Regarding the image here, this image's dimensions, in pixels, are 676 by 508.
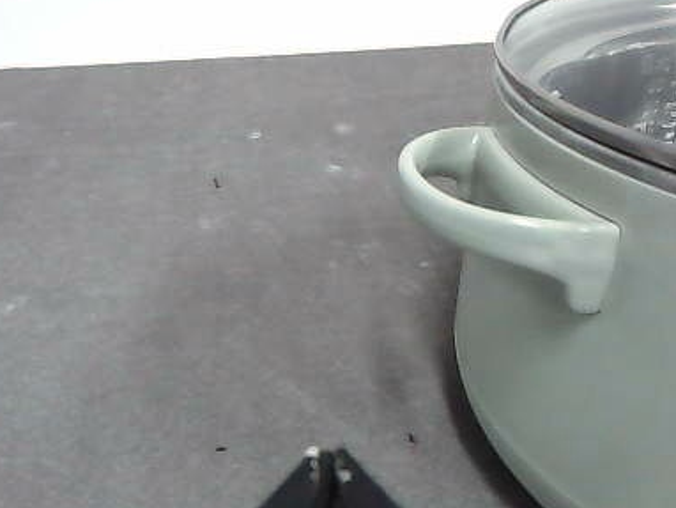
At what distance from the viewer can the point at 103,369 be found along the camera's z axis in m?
0.34

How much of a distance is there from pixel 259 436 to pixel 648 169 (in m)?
0.18

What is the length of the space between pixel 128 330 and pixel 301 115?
28.8 centimetres

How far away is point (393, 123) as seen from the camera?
0.60 metres

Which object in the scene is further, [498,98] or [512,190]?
[498,98]

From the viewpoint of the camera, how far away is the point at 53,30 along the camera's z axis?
2.363ft

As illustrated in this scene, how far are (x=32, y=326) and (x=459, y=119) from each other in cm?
34.9

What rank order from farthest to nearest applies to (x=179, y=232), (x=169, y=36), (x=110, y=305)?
(x=169, y=36) → (x=179, y=232) → (x=110, y=305)

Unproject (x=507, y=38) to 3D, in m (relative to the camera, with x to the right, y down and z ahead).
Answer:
(0.056, -0.071, 0.274)

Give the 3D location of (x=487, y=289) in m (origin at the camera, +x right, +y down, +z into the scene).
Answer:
(0.047, 0.011, 0.255)

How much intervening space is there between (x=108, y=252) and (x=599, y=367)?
0.30 meters

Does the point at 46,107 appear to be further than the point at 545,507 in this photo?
Yes

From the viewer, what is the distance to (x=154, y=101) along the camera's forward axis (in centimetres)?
64.5

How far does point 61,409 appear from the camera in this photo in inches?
12.55

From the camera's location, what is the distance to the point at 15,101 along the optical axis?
645 millimetres

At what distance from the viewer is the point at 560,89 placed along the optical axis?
0.964ft

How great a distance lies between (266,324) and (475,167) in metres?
0.15

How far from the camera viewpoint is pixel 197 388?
330mm

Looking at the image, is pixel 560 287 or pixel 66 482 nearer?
pixel 560 287

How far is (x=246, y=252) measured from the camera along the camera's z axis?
431 mm

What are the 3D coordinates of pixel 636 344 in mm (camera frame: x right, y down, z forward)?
(73, 22, 196)

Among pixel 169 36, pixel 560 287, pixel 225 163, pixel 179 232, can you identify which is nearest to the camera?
pixel 560 287

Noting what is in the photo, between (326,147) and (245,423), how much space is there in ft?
0.94
